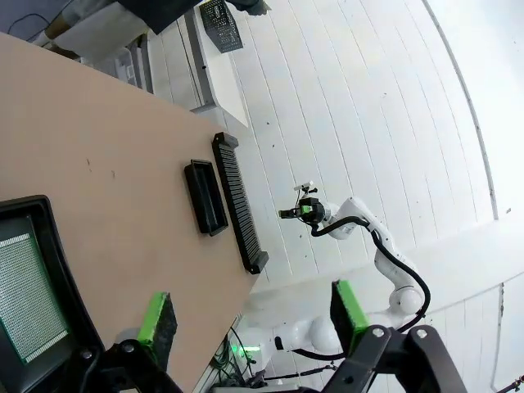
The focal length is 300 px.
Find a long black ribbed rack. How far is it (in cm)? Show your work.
Location: (255, 258)
Endpoints: (221, 133), (258, 273)
Apparent size = sqrt((258 - 221)^2 + (273 - 133)^2) = 145 px
True size ≈ 47.7 cm
Depth = focal length * true size / apparent size = 300 * 47.7 / 145 = 98.7 cm
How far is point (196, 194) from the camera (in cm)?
67.8
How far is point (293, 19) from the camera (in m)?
2.030
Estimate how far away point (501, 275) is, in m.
1.824
